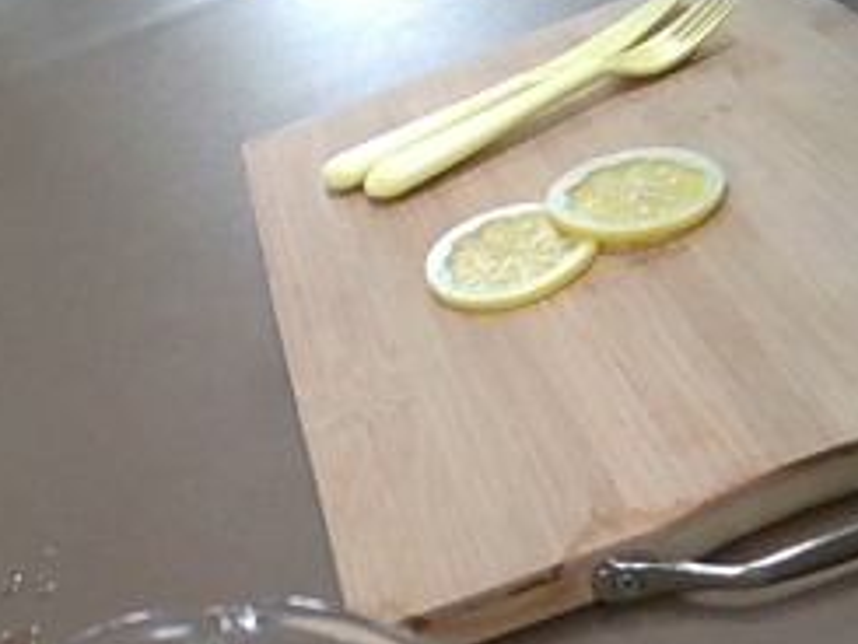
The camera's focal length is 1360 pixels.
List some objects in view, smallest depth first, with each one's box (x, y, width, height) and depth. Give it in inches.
1. lemon slice: [546, 147, 182, 101], 17.1 in
2. lemon slice: [424, 203, 175, 109], 17.2 in

